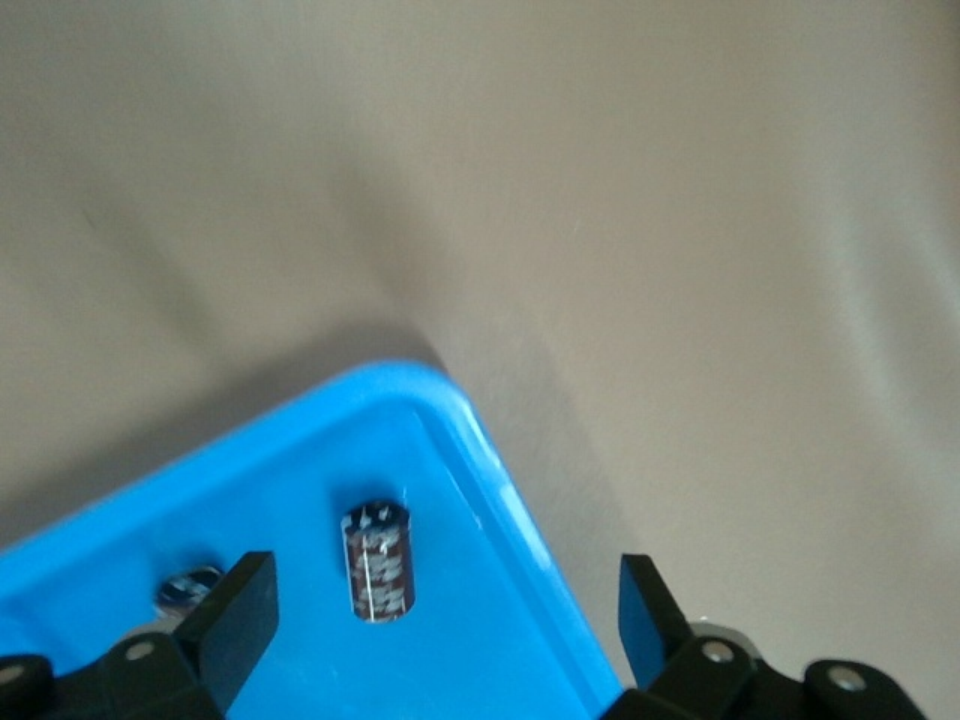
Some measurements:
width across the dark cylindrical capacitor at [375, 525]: 2.8 centimeters
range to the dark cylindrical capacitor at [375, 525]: 25.1 centimeters
